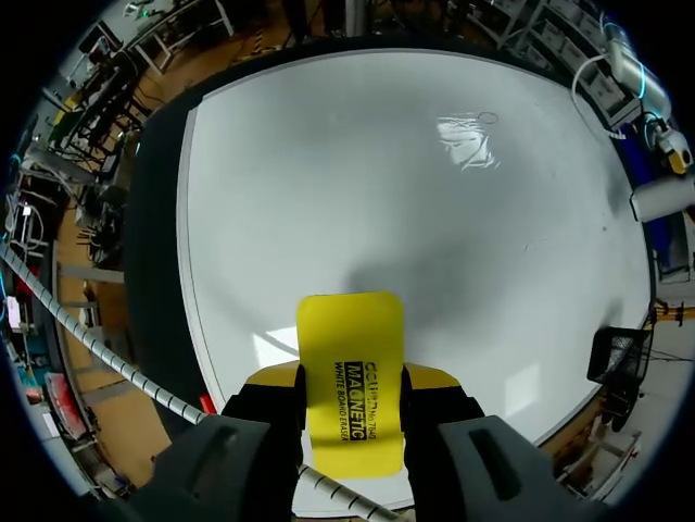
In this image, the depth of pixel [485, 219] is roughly 187 mm.
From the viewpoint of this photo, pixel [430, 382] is 82 mm away.
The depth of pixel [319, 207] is 189 mm.
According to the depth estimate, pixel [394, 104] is 201 mm from the camera.
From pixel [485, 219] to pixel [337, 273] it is 147 mm.
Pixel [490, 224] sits 186 mm from the camera.
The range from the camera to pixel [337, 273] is 183 mm.
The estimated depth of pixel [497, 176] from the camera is 191 mm.
